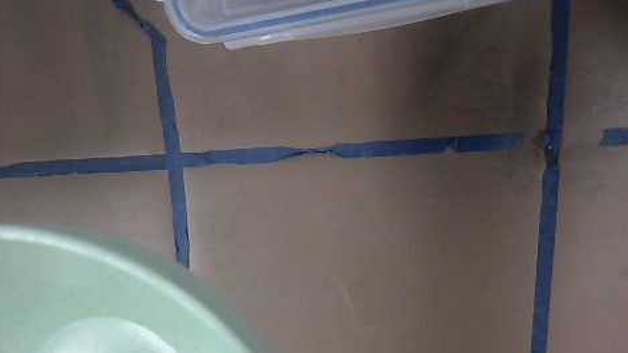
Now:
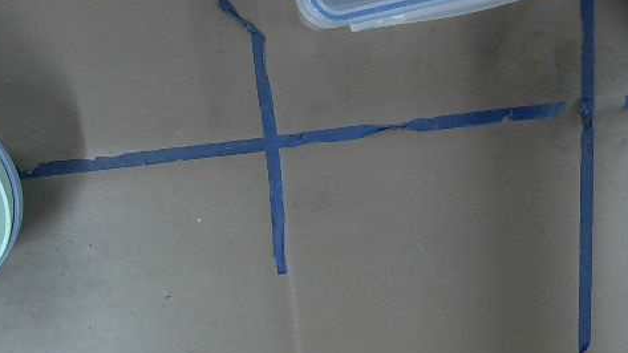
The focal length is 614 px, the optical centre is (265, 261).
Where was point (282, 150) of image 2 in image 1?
[186, 170]
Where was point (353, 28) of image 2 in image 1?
[230, 46]
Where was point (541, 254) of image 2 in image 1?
[485, 308]
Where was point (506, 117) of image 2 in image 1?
[450, 147]
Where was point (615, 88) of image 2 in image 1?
[591, 119]
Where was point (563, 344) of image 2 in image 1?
out of view
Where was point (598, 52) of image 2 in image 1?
[571, 74]
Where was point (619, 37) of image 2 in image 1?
[601, 57]
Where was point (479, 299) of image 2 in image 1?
[409, 352]
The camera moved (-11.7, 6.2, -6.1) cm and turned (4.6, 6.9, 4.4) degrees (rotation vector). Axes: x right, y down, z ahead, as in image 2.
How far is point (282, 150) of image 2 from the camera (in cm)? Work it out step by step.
Same point in image 1: (186, 170)
Lens distortion: small
Without the rotation = (186, 170) rotated by (-4.6, -6.9, -4.4) degrees = (105, 228)
Parallax in x = 105 - 282 = -177 px
Pixels from centre = 105 - 265 = -160 px
Depth = (focal length · move right - pixels from centre · move ahead) / parallax = (614 · (-11.7) - (-160) · (-6.1)) / (-177) = (-7183.8 - 976) / (-177) = -8159.8 / (-177) = 46.1 cm
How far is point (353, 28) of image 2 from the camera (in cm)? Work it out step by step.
Same point in image 1: (230, 46)
Lens distortion: small
Without the rotation = (230, 46) rotated by (-4.6, -6.9, -4.4) degrees = (142, 103)
Parallax in x = 142 - 353 = -211 px
Pixels from centre = 142 - 265 = -123 px
Depth = (focal length · move right - pixels from centre · move ahead) / parallax = (614 · (-11.7) - (-123) · (-6.1)) / (-211) = (-7183.8 - 750.3) / (-211) = -7934.1 / (-211) = 37.6 cm
